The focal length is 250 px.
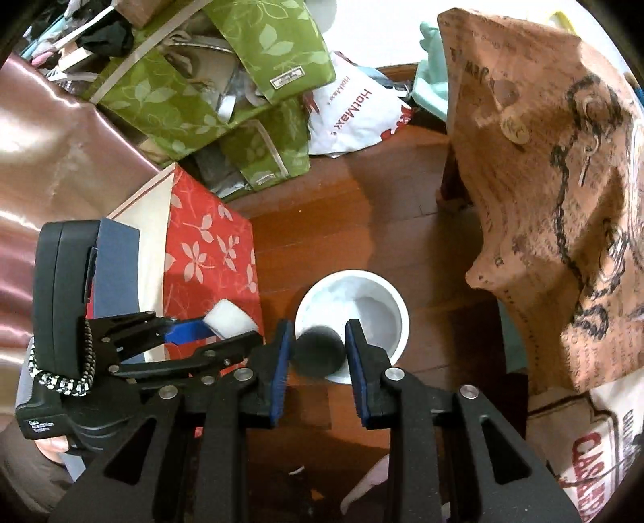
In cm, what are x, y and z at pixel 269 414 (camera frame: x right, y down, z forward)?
(-1.3, 4.4, 6.4)

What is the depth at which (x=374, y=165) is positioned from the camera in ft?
2.18

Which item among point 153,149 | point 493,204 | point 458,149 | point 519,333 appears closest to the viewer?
point 519,333

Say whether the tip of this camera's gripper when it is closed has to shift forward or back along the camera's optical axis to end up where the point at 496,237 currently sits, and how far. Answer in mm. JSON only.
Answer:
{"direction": "forward", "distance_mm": 83}

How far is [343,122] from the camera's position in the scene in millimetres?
608

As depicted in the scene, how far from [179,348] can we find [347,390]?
1.243ft

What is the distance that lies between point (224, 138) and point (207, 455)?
634 millimetres

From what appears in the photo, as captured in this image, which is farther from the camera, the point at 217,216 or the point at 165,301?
the point at 217,216

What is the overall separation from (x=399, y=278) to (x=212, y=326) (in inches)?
18.92

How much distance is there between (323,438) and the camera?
0.50 m

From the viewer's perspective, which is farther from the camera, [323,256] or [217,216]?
[323,256]

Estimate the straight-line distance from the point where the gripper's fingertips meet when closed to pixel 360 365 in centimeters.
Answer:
4.6

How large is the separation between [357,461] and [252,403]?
0.59 metres

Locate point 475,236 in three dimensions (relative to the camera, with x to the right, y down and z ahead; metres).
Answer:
(0.402, -0.073, 0.522)

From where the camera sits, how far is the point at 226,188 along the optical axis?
0.76 m

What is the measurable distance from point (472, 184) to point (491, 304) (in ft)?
1.07

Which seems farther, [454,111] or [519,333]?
[454,111]

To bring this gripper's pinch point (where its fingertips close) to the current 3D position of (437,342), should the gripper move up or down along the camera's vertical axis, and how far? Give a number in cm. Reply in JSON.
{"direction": "down", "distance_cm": 13.5}

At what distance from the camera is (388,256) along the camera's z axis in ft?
1.91

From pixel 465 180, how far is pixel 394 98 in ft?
1.34

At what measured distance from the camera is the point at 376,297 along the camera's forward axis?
48.9 cm

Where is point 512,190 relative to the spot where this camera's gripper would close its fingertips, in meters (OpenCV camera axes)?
(0.215, -0.118, 0.066)

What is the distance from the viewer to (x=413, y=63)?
65.5 cm

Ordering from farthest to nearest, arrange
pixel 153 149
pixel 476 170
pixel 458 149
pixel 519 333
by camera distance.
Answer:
pixel 153 149, pixel 458 149, pixel 476 170, pixel 519 333

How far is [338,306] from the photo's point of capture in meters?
0.54

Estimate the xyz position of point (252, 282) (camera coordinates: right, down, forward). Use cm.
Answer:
(-16.0, 4.3, 63.8)

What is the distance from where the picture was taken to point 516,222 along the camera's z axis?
176mm
